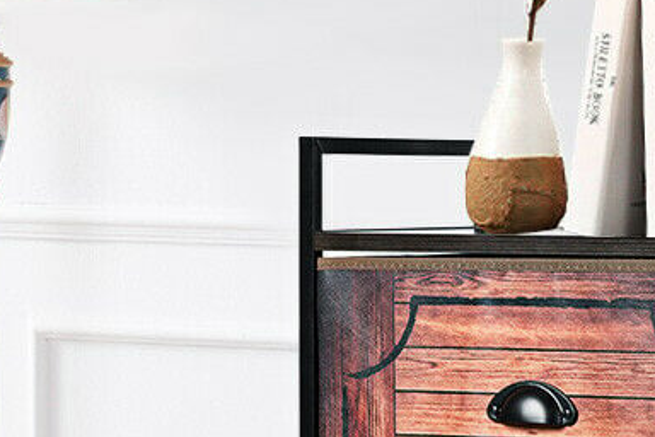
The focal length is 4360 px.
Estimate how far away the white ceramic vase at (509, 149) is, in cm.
497.2
